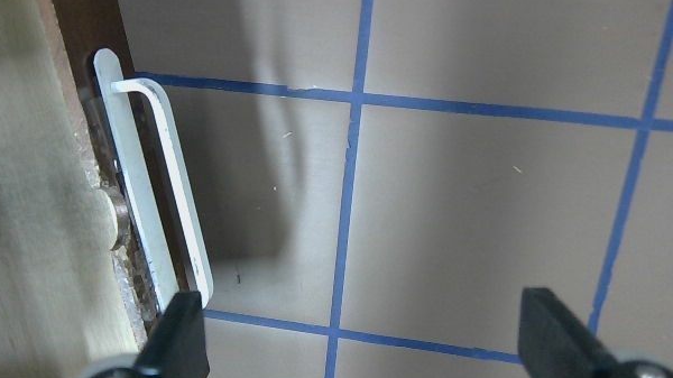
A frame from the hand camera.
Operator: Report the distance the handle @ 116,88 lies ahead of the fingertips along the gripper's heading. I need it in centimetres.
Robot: 17.6 cm.
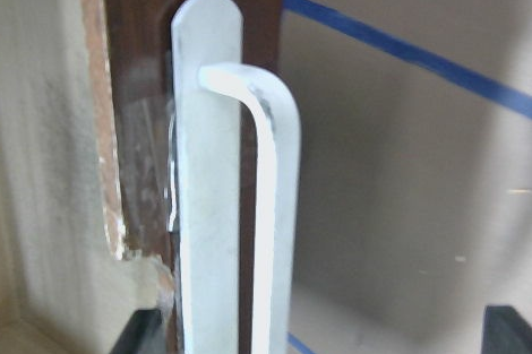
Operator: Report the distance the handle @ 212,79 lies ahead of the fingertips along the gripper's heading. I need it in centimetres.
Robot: 1.1 cm.
